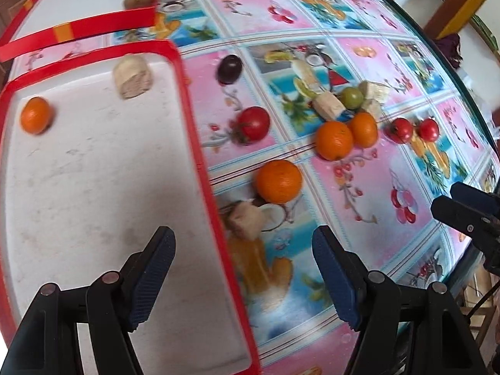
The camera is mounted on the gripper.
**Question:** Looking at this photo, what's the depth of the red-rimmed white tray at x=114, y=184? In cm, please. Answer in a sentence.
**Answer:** Relative to the camera, the red-rimmed white tray at x=114, y=184 sits at a depth of 17.0 cm.

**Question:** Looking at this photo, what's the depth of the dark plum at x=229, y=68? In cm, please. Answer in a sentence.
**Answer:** Relative to the camera, the dark plum at x=229, y=68 sits at a depth of 21.2 cm.

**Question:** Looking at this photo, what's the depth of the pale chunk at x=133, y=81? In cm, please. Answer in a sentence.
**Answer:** Relative to the camera, the pale chunk at x=133, y=81 sits at a depth of 18.2 cm.

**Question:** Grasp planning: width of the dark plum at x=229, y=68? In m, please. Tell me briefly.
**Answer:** In reality, the dark plum at x=229, y=68 is 0.024 m wide.

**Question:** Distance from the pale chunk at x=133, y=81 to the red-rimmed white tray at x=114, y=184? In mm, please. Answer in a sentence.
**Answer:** Measured point to point, the red-rimmed white tray at x=114, y=184 and the pale chunk at x=133, y=81 are 90 mm apart.

